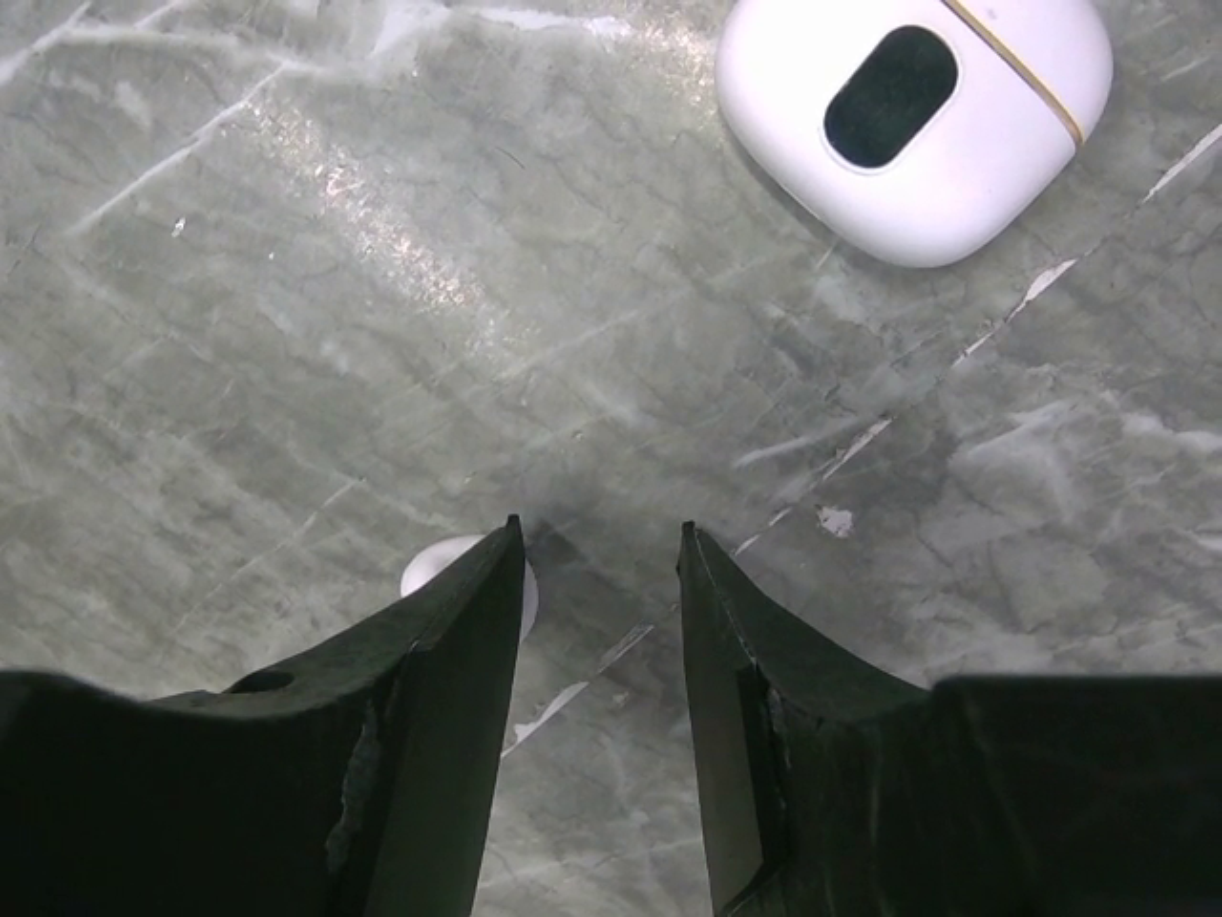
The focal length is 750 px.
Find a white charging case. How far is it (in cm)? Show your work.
Position in the image: (913, 123)
Opposite edges: (736, 133), (1089, 133)
Span in the image = 1089 − 736 = 353 px
Real span ≈ 5.0 cm
Depth = focal length × real span / span in the image = 750 × 5.0 / 353 = 10.6 cm
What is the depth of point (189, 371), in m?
0.16
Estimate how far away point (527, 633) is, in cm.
16.4
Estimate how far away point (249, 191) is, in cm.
14.5
